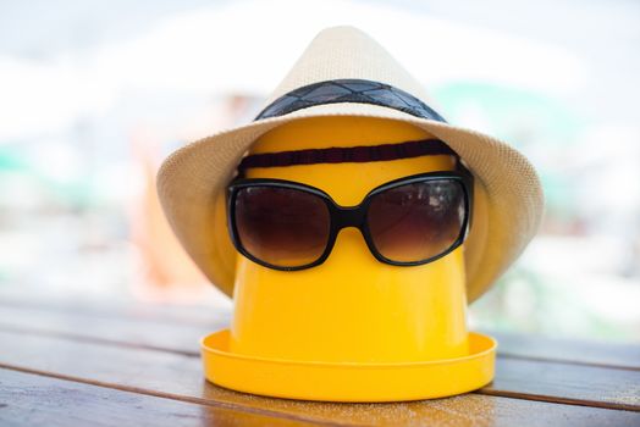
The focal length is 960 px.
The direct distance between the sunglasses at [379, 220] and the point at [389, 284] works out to 39 mm.
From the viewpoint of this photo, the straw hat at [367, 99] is 567 mm away.
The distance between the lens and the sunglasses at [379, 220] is 558 mm.
